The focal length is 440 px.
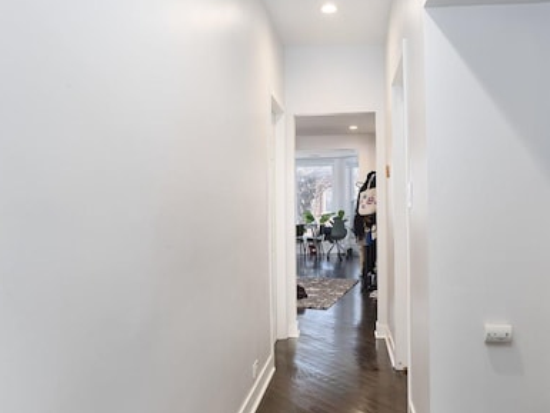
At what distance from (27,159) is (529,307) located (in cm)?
194

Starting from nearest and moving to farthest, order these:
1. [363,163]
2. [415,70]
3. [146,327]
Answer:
[146,327] < [415,70] < [363,163]

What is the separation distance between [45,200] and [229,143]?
1.48 m

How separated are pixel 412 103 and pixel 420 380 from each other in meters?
1.44

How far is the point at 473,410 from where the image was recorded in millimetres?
1889

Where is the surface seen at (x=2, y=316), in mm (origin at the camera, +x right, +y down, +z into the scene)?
(-480, 195, 809)

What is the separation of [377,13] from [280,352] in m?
2.93

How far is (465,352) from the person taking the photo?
1.90m

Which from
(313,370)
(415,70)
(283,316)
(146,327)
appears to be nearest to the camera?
(146,327)

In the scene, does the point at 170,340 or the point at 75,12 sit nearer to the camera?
the point at 75,12

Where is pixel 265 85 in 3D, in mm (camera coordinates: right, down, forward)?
(-65, -899, 3323)

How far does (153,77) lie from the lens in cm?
145

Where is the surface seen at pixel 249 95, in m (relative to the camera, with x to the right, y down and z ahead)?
(-0.15, -0.70, 2.83)

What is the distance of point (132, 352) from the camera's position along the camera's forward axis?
127 cm

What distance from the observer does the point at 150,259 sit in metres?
1.40

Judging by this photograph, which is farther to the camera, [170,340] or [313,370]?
[313,370]

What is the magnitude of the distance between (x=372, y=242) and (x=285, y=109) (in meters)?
2.82

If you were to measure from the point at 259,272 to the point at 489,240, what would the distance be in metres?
1.59

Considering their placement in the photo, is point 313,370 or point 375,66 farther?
point 375,66

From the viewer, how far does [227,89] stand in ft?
7.66

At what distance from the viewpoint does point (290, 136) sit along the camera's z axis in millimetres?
4177

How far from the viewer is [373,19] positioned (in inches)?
145

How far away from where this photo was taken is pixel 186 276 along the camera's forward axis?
1693mm
